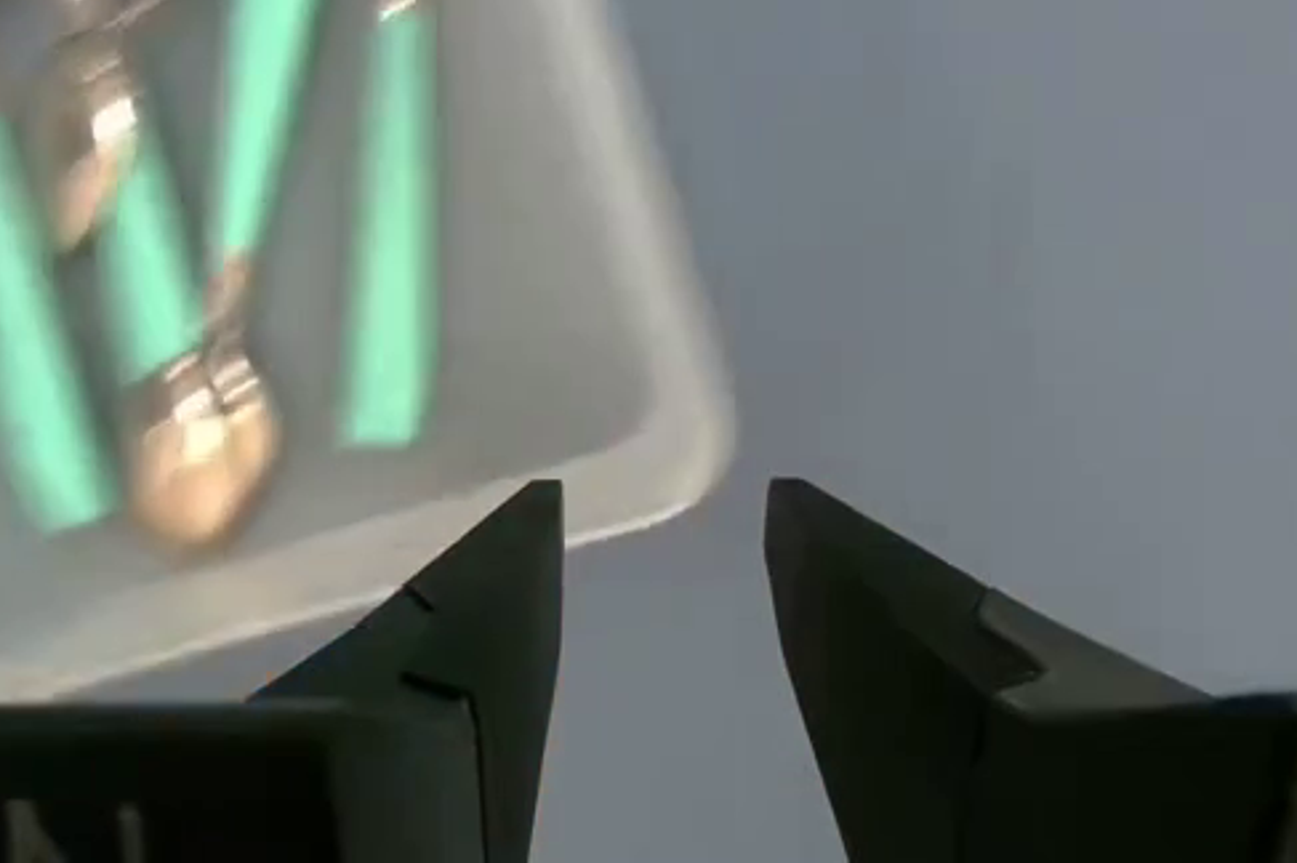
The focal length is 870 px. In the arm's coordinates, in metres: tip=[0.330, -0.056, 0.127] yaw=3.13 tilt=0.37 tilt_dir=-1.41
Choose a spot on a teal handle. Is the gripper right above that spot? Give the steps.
Teal handle: at (30, 379)
Spot straight below the gripper: (674, 454)
Error right in the image ≈ -0.165 m
Error up in the image ≈ 0.020 m
Image right, in the arm's axes = (cos(yaw), sin(yaw)) = (cos(3.13), sin(3.13)) = (-1.000, 0.012)
Image up, in the arm's axes = (-sin(yaw), cos(yaw)) = (-0.012, -1.000)
Move = error right * image right + error up * image up = -0.165 * (-1.000, 0.012) + 0.020 * (-0.012, -1.000) = (0.165, -0.022) m
Target = tip + move = (0.330, -0.056) + (0.165, -0.022) = (0.495, -0.078) m
Length of the move = sqrt(0.165^2 + (-0.022)^2) = 0.166 m
Lined up (within 0.02 m)? 0.166 >= 0.02, so no
